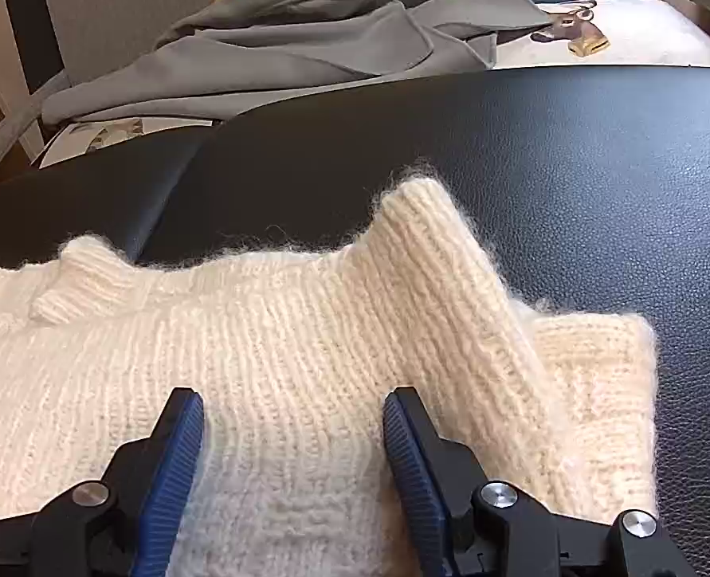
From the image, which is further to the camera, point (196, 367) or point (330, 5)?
point (330, 5)

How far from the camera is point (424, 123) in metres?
0.268

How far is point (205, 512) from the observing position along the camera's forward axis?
0.357ft

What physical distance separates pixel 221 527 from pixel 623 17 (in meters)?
0.721

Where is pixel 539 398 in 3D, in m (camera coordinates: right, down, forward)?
(0.045, 0.027, 0.111)

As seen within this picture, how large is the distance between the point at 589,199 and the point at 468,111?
10.3 centimetres

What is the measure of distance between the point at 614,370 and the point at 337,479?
0.277ft

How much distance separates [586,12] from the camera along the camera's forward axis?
0.530 m

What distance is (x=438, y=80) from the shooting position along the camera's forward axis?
30.6 centimetres

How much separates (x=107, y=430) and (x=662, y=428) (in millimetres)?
162

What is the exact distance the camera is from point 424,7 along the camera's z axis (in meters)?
0.607

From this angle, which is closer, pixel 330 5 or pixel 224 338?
pixel 224 338

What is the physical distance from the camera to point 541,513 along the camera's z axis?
0.075 meters

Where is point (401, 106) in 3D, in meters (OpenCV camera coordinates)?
(0.031, -0.112, 0.289)

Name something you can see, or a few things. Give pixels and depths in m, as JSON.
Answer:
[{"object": "cream knitted sweater", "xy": [261, 350], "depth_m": 0.147}, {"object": "black leather-look table", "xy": [692, 206], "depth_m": 0.176}]

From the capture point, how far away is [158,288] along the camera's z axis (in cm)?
18.2

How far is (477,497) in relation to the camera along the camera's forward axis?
0.080m

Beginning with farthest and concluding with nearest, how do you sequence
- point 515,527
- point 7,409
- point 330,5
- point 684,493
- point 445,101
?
point 330,5
point 445,101
point 7,409
point 684,493
point 515,527
